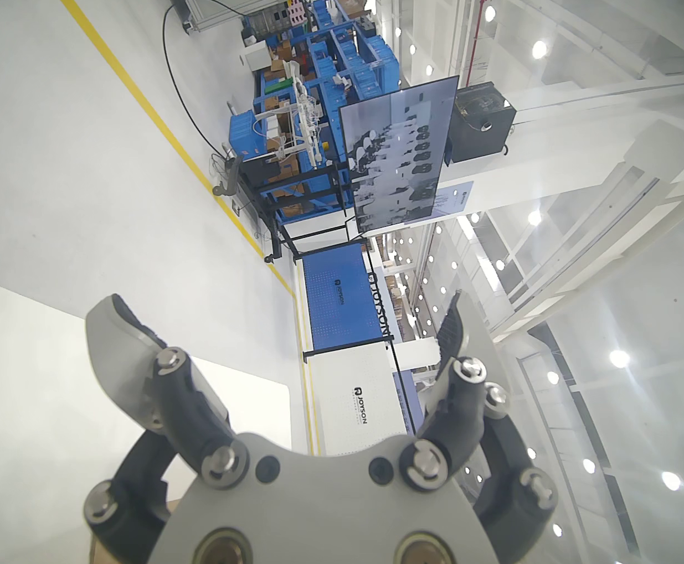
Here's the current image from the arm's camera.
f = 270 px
<question>Need depth of the spot at pixel <283, 139> from the camera. [feet]</question>
<answer>8.2</answer>
<question>is the spot at pixel <583, 82> further away than 20 feet from cam</question>
<answer>No</answer>
<question>In terms of depth, which comes first from the camera: the spot at pixel <515, 54> or the spot at pixel <444, 114>?</question>
<answer>spot at pixel <444, 114></answer>
<question>Could you check if the spot at pixel <213, 141> is closer to the camera than 14 feet?</question>
<answer>Yes</answer>
<question>What depth would a depth sensor at the camera report for the spot at pixel <554, 283>? [feet]</question>
<answer>13.1</answer>
